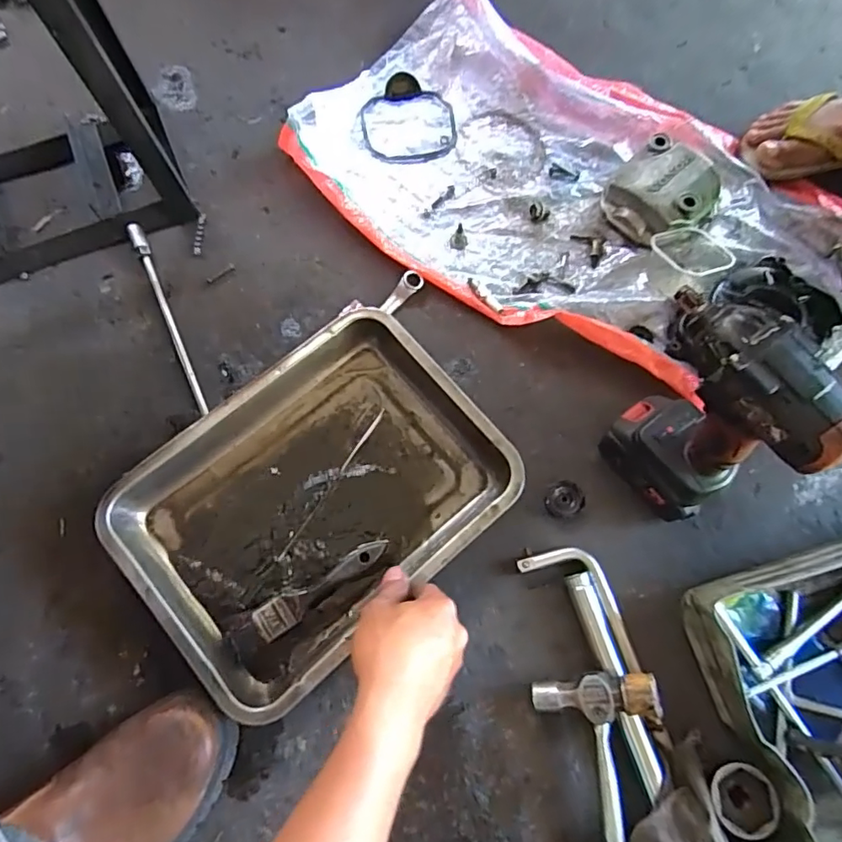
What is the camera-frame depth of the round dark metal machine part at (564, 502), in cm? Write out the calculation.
Opposite edges: (543, 500), (585, 500)
Actual span across the view ≈ 4.4 cm
Span in pixels = 585 - 543 = 42 px
Focal length ≈ 540 px
Depth = focal length × actual span / span in pixels = 540 × 4.4 / 42 = 56.6 cm
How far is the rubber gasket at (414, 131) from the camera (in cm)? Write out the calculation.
Opposite edges: (360, 126), (455, 126)
Actual span across the view ≈ 13.0 cm
Span in pixels = 455 - 360 = 95 px
Depth = focal length × actual span / span in pixels = 540 × 13.0 / 95 = 73.9 cm
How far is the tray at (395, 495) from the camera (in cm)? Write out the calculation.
Opposite edges: (166, 633), (448, 376)
Actual span across the view ≈ 38.2 cm
Span in pixels = √((448 - 166)² + (633 - 376)²) = 382 px
Depth = focal length × actual span / span in pixels = 540 × 38.2 / 382 = 54.0 cm
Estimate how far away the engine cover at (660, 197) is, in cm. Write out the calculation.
Opposite edges: (622, 235), (705, 156)
Actual span across the view ≈ 14.2 cm
Span in pixels = √((705 - 622)² + (235 - 156)²) = 115 px
Depth = focal length × actual span / span in pixels = 540 × 14.2 / 115 = 66.7 cm
